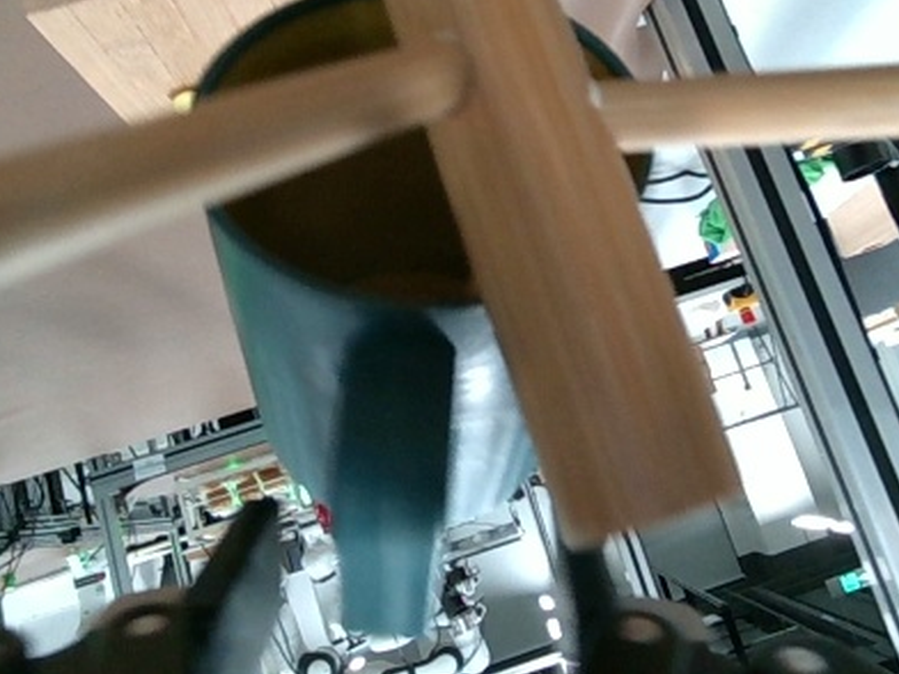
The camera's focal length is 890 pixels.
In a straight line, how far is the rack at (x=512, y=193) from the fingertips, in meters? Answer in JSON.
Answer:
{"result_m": 0.087}
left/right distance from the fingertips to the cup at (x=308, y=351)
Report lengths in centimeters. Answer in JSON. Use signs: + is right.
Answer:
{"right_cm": -1.4}
